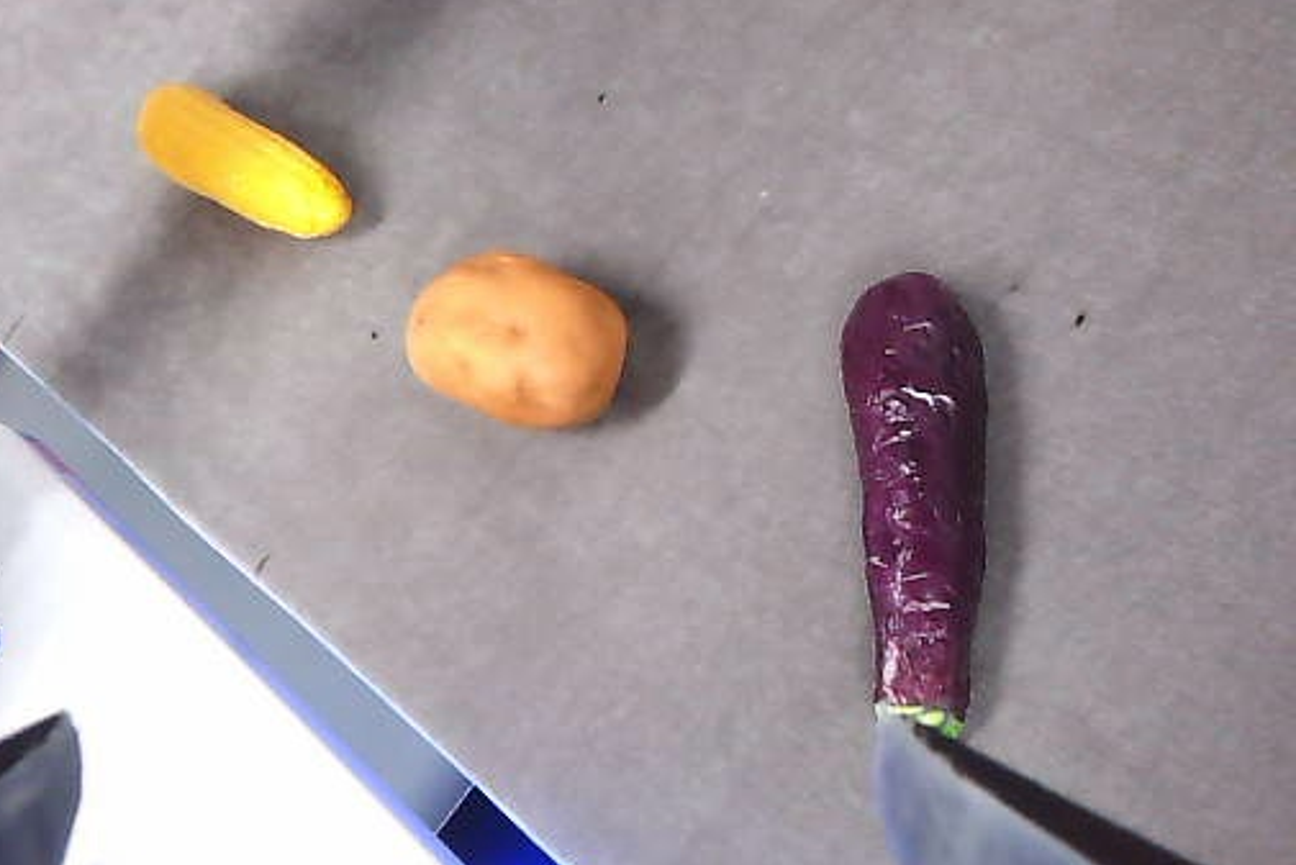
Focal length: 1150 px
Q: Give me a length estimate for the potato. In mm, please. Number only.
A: 86
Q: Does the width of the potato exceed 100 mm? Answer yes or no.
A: No
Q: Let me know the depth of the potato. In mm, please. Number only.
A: 419
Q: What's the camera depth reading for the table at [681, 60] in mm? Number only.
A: 486
